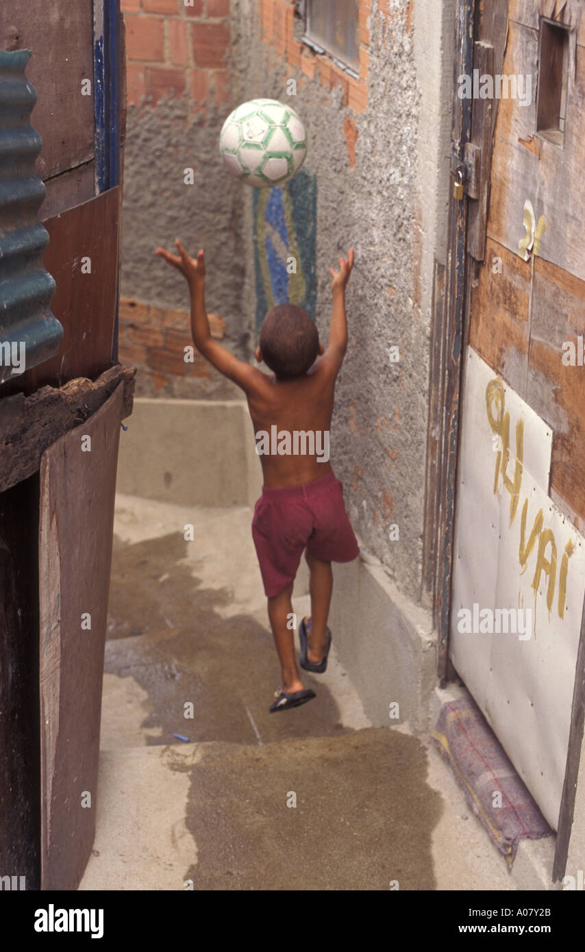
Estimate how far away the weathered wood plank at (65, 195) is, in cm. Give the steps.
Endpoints: (91, 161), (43, 220)
Actual size ≈ 20.5 cm
Size in the image = √((91 − 43)² + (220 − 161)²) = 76 px
Focal length ≈ 1070 px
Distance = focal length × actual size / size in the image = 1070 × 20.5 / 76 = 288.6 cm
